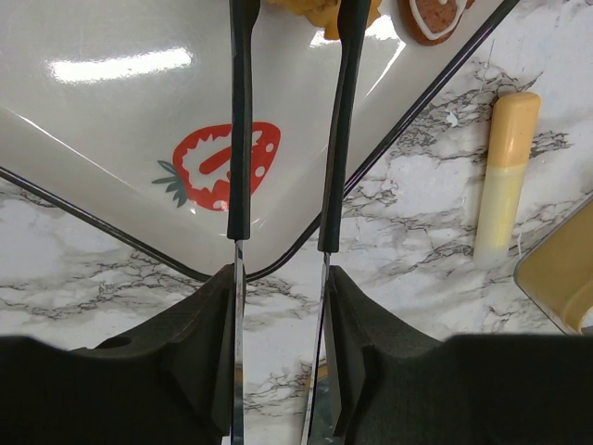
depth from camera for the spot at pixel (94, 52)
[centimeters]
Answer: 15.9
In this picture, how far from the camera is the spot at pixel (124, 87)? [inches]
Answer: 6.6
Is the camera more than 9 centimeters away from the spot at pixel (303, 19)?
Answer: Yes
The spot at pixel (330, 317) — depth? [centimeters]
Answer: 11.0
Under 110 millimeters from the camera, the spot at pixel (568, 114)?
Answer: No
